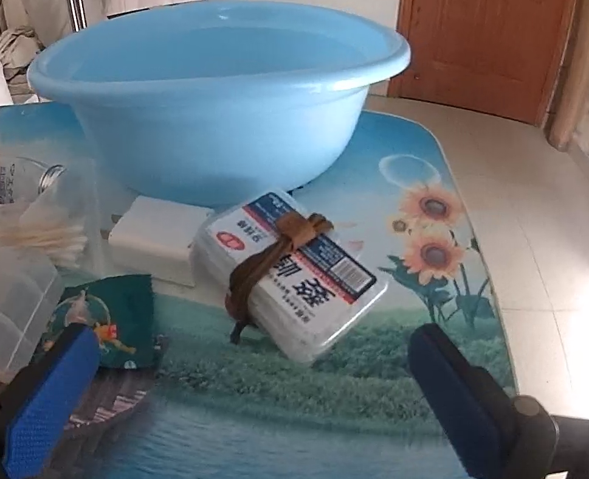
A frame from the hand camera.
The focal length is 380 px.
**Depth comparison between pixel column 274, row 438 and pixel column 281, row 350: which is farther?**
pixel column 281, row 350

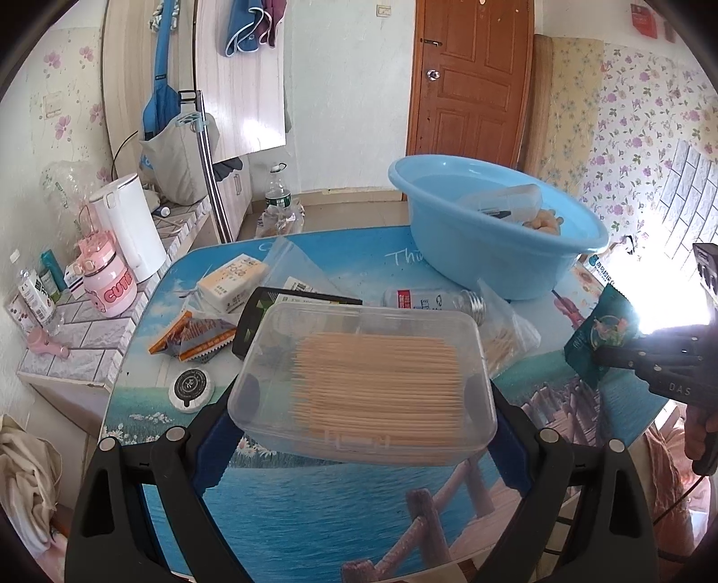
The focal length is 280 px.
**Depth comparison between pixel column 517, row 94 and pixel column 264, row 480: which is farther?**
pixel column 517, row 94

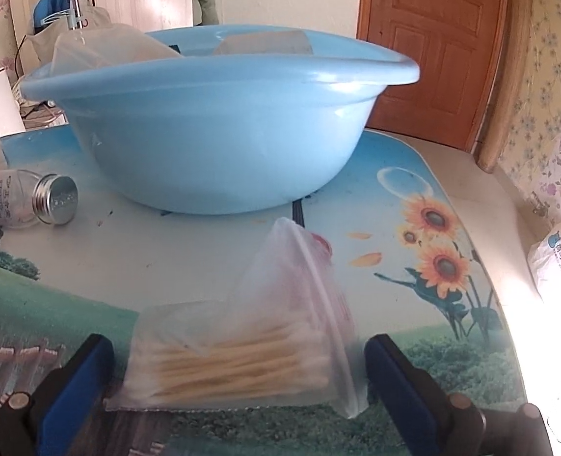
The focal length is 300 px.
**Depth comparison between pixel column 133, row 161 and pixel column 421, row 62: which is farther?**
pixel column 421, row 62

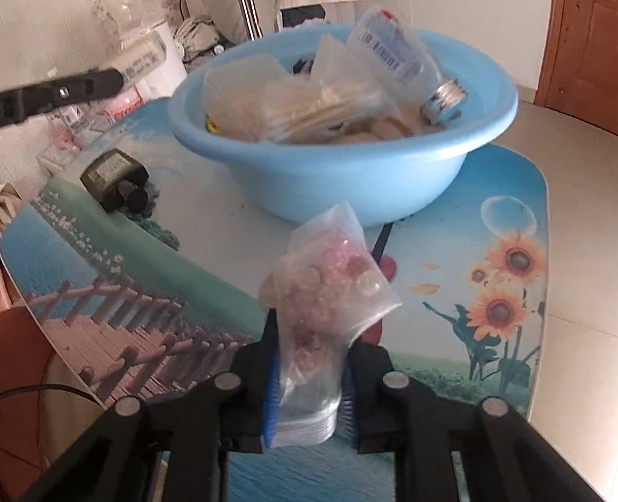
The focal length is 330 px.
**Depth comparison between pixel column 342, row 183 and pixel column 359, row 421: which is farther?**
pixel column 342, row 183

